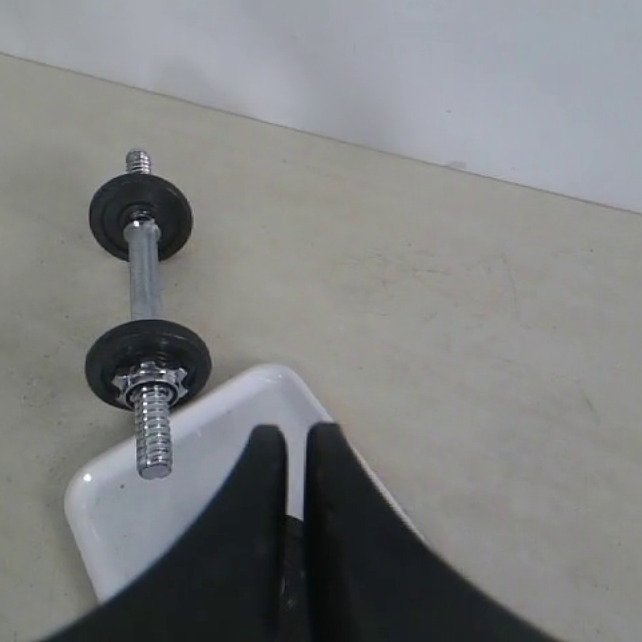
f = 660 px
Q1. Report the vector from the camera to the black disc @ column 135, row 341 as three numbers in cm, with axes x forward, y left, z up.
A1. (46.5, 11.7, -3.4)

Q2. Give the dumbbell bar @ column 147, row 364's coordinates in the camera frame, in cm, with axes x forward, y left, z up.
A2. (47.2, 11.0, -5.1)

